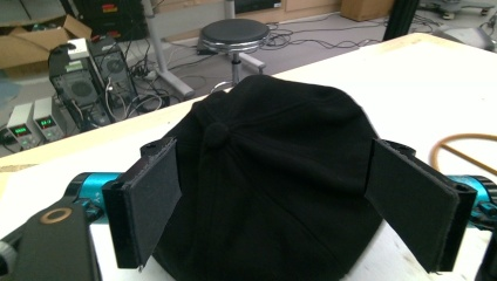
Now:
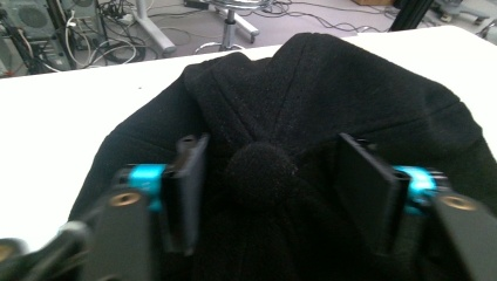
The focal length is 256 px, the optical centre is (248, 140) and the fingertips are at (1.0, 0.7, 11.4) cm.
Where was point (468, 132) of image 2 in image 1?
[349, 109]
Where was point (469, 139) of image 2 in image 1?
[350, 112]
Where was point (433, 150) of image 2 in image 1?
[325, 117]
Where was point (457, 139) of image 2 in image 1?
[341, 112]
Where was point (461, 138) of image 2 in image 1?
[344, 112]
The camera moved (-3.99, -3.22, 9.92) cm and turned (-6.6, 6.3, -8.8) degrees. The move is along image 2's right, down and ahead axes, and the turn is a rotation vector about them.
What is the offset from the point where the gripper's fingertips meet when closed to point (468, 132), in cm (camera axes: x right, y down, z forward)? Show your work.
In image 1: (349, 109)
Lens distortion: small
With the camera's turn undone = (349, 109) rotated by (6.6, -6.3, 8.8) degrees = (325, 94)
Parallax in x = 325 - 468 = -143 px
Pixels from centre = 325 - 248 = 77 px
Depth = (focal length * move right - pixels from centre * move ahead) / parallax = (256 * (-3.99) - 77 * 9.92) / (-143) = (-1021.44 - 763.84) / (-143) = -1785.28 / (-143) = 12.5 cm
Right of the camera = (x - centre x) * depth / focal length = (468 - 248) * 12.5 / 256 = 10.7 cm
Down from the camera = (y - centre y) * depth / focal length = (132 - 140) * 12.5 / 256 = -0.4 cm
Offset = (right, down, depth) - fingertips = (10.7, -0.4, 12.5) - (1.0, 0.7, 11.4) = (9.7, -1.1, 1.1) cm
Would the fingertips close on that exact spot? no
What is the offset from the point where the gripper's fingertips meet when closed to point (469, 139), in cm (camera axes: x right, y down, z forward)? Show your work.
In image 1: (350, 112)
Lens distortion: small
With the camera's turn undone = (350, 112) rotated by (6.6, -6.3, 8.8) degrees = (325, 97)
Parallax in x = 325 - 469 = -144 px
Pixels from centre = 325 - 248 = 77 px
Depth = (focal length * move right - pixels from centre * move ahead) / parallax = (256 * (-3.99) - 77 * 9.92) / (-144) = (-1021.44 - 763.84) / (-144) = -1785.28 / (-144) = 12.4 cm
Right of the camera = (x - centre x) * depth / focal length = (469 - 248) * 12.4 / 256 = 10.7 cm
Down from the camera = (y - centre y) * depth / focal length = (139 - 140) * 12.4 / 256 = 0.0 cm
Offset = (right, down, depth) - fingertips = (10.7, 0.0, 12.4) - (1.0, 0.7, 11.4) = (9.7, -0.7, 1.0) cm
Would the fingertips close on that exact spot? no
